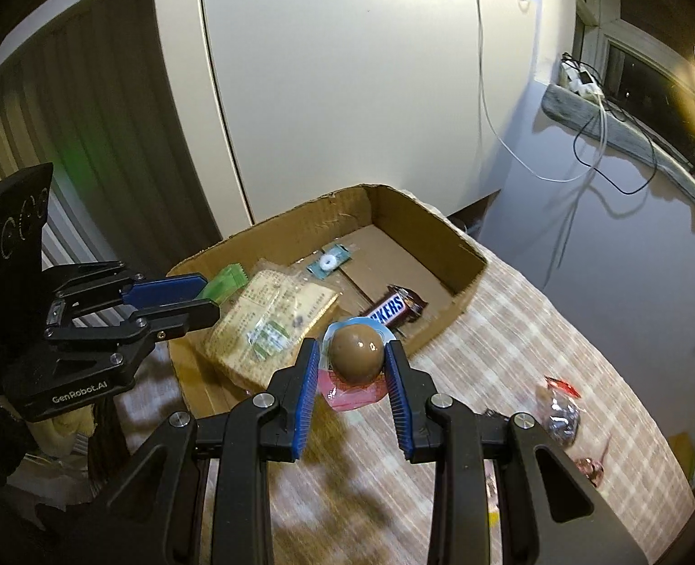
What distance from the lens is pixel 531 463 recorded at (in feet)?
0.154

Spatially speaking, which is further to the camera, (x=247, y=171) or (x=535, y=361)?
(x=247, y=171)

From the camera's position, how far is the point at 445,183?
1.590 feet

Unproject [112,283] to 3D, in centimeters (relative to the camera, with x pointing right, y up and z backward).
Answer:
(-15.1, -0.1, -13.3)

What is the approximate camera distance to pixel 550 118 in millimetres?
413

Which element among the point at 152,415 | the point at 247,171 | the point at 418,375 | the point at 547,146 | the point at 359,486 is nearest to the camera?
the point at 418,375

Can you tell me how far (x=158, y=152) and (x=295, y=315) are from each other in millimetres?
291

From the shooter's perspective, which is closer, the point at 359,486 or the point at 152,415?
the point at 359,486

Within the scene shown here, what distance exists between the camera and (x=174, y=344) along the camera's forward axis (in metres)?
0.183

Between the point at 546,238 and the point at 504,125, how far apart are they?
308 millimetres

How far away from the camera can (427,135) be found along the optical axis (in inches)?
14.68

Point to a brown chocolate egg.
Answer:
(357,356)

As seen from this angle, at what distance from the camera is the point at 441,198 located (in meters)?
0.509

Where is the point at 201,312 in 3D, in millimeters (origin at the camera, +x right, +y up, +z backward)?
(-84, -17, -144)

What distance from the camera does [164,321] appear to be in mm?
126

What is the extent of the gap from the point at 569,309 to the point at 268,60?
825 millimetres

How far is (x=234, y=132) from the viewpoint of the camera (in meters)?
0.224

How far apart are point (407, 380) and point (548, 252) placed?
28.15 inches
